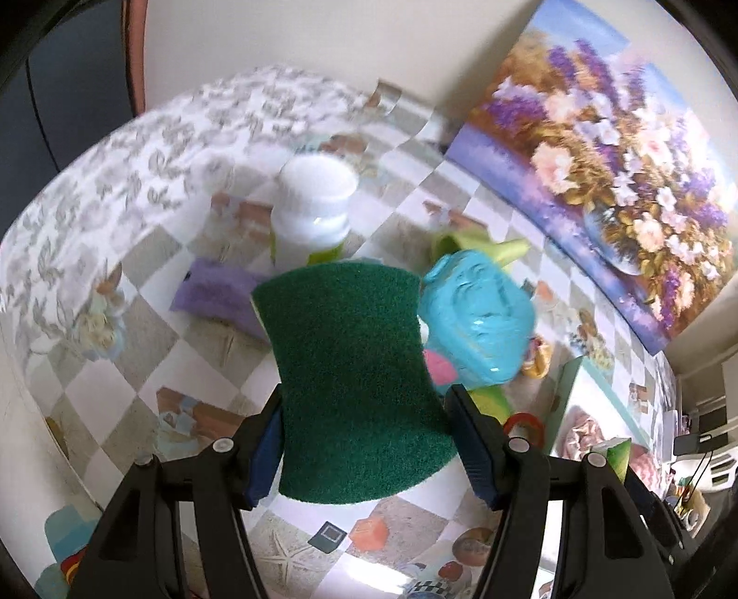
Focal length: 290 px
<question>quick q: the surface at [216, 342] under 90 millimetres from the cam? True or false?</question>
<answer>false</answer>
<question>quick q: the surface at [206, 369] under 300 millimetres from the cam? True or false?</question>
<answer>true</answer>
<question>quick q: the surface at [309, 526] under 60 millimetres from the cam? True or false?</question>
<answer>false</answer>
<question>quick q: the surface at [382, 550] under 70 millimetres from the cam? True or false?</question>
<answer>false</answer>
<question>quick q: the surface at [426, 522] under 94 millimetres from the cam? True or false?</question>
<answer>false</answer>
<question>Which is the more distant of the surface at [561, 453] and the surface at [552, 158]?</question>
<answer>the surface at [552, 158]</answer>
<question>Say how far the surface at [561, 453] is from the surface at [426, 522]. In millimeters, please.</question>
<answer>approximately 173 millimetres</answer>
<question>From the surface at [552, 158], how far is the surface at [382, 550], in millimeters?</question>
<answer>approximately 519 millimetres</answer>
